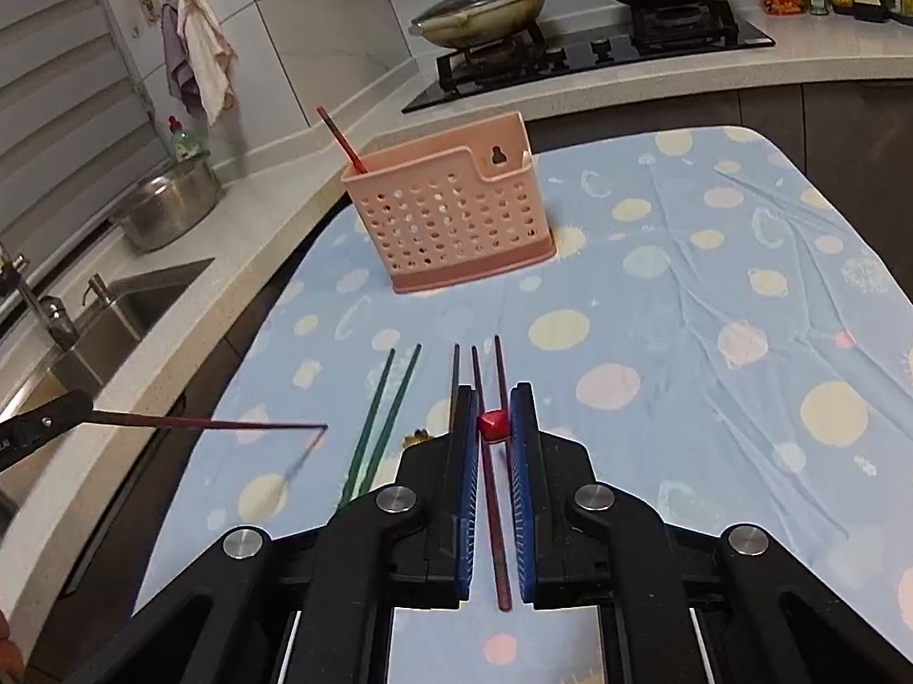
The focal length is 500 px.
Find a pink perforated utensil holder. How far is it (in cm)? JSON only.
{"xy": [450, 206], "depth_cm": 47.9}
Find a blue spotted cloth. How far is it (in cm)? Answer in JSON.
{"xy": [740, 364], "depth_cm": 33.3}
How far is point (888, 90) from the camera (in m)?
0.62
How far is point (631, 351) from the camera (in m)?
0.38
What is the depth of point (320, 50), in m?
0.98
